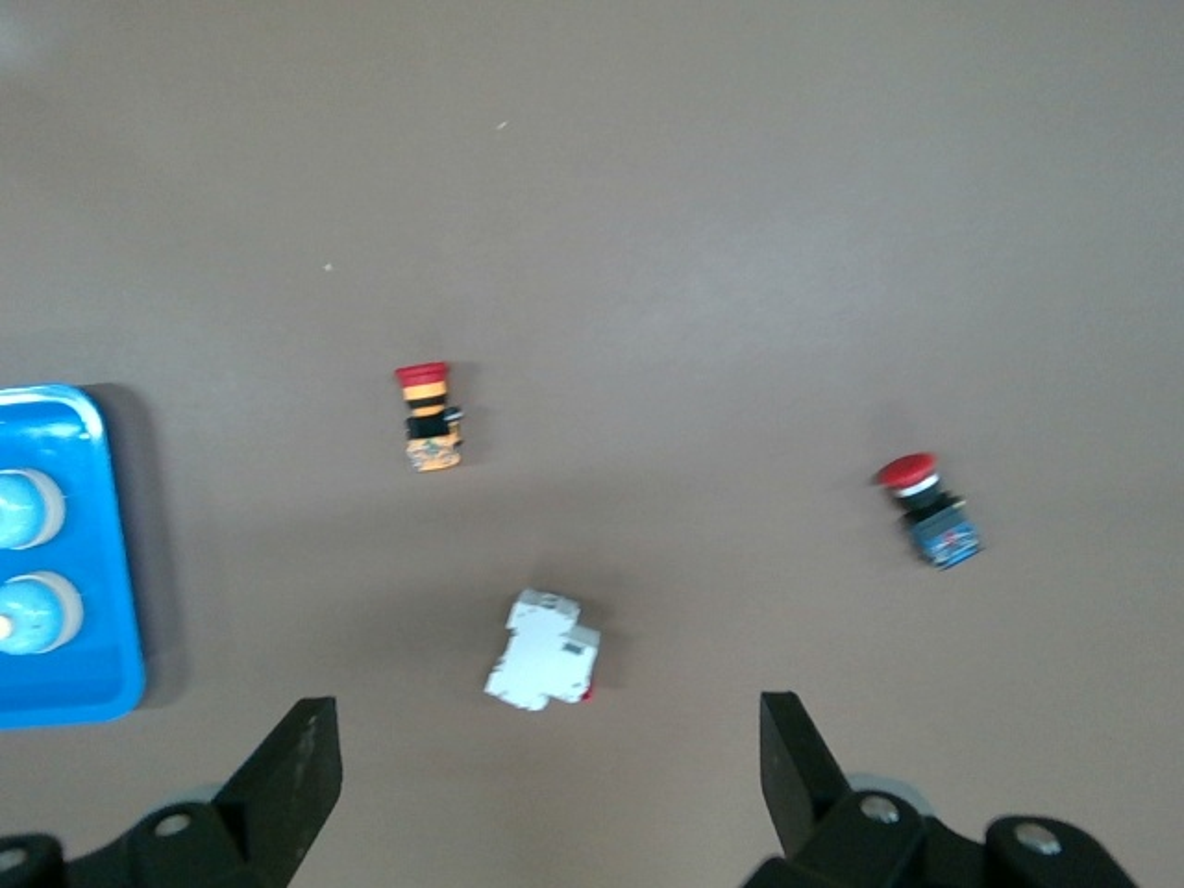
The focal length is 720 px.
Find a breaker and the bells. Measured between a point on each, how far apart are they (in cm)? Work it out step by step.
Breaker: pixel (542, 653), depth ≈ 51.9 cm
Bells: pixel (23, 509), depth ≈ 54.1 cm
Gap across the image ≈ 41.1 cm
Depth gap = 54.1 - 51.9 = 2.2 cm
Total distance = √(gap across the image² + depth gap²) = √(41.1² + 2.2²) = 41.2 cm
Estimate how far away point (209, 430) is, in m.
0.557
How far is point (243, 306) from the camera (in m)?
0.545
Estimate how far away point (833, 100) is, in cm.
50.3
